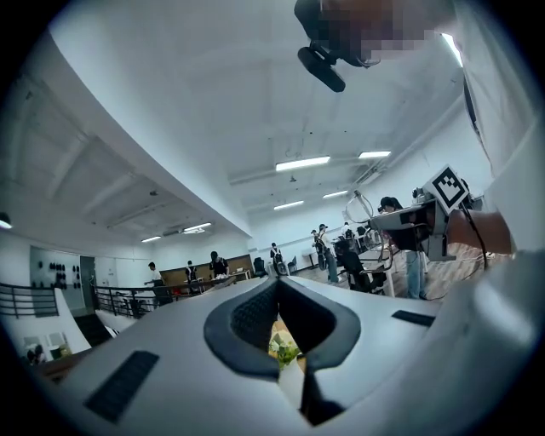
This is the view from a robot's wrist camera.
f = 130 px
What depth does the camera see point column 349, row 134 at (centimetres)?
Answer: 290.3 centimetres
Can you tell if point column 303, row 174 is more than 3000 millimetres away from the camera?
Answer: yes
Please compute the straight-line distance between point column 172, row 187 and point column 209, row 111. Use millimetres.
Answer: 1579 millimetres
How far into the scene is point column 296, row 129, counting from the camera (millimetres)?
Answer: 2579 millimetres
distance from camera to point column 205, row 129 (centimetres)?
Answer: 199.8 centimetres
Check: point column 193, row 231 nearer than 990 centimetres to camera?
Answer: yes
